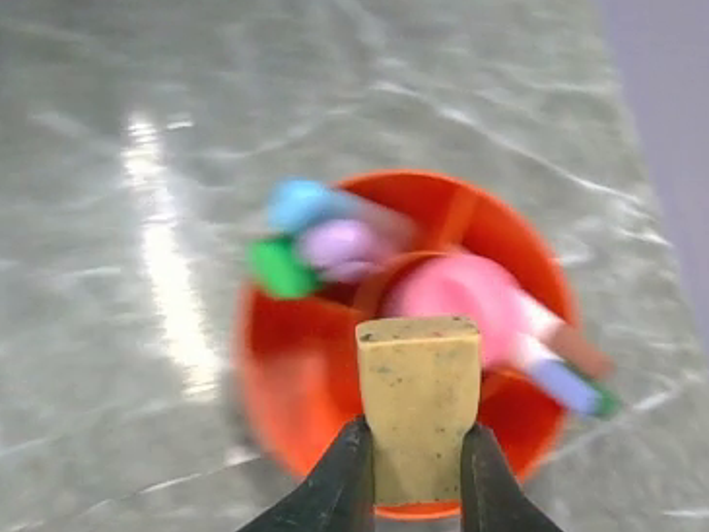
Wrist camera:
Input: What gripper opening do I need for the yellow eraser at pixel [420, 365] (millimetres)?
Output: Around 21mm across.
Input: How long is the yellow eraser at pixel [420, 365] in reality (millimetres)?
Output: It measures roughly 36mm.
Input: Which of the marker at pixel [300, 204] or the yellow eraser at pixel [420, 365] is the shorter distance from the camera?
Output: Should be the yellow eraser.
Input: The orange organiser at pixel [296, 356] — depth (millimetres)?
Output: 371mm from the camera.
